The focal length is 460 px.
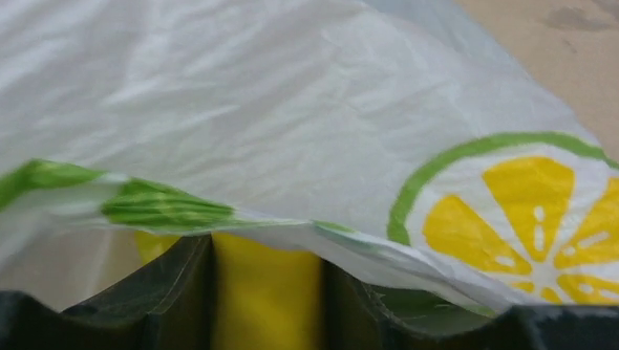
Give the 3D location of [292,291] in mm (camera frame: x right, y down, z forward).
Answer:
(-4, 28, 112)

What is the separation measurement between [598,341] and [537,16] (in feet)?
0.859

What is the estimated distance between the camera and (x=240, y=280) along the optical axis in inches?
4.42

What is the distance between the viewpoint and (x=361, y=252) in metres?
0.112

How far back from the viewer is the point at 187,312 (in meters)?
0.087

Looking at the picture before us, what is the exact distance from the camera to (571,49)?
0.250 m

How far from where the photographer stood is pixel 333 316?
117 mm

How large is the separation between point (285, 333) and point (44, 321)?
0.248ft

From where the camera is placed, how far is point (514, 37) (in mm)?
251

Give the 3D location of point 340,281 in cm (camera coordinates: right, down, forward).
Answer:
(0.7, 2.4, 10.5)

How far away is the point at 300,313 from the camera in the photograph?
11.1cm

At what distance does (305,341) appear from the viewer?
0.109 metres

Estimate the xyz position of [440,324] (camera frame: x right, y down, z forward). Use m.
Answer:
(0.018, 0.021, 0.067)

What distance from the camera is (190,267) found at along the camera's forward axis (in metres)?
0.096
